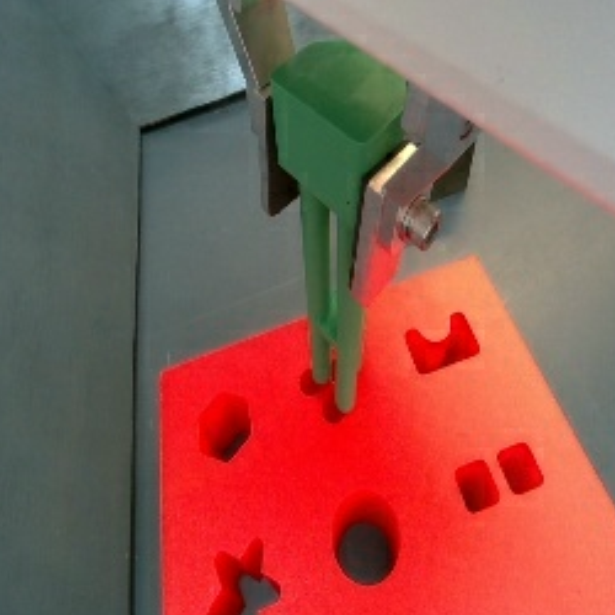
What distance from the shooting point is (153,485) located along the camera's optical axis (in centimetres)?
27.4

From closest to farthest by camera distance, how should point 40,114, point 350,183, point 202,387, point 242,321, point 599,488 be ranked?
1. point 350,183
2. point 599,488
3. point 202,387
4. point 242,321
5. point 40,114

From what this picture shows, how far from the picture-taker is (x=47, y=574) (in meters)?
0.213

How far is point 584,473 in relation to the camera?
201 millimetres

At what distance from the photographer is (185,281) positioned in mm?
364

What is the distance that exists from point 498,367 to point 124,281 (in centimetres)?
31.2

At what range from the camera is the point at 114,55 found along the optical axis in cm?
47.0

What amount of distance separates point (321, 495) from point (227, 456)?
8.7cm

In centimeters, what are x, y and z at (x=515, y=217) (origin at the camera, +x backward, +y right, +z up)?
(-35.5, 19.0, 6.2)

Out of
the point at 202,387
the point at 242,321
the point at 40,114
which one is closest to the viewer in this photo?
the point at 202,387

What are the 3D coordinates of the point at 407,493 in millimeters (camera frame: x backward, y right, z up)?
(-207, 53, -75)

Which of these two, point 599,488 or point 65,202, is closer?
point 599,488

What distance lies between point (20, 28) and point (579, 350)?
0.586 m

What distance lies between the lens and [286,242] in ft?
1.223

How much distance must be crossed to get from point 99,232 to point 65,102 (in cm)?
14.0

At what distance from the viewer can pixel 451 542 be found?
0.633ft

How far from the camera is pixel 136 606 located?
23.8 centimetres

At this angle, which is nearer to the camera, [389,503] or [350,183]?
[350,183]

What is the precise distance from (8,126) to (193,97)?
0.209 m

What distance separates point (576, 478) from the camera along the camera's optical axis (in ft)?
0.657

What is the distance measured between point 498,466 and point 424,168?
0.157 meters

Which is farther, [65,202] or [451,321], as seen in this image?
[65,202]

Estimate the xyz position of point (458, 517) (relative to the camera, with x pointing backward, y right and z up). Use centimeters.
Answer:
(-19.8, 7.8, -8.1)
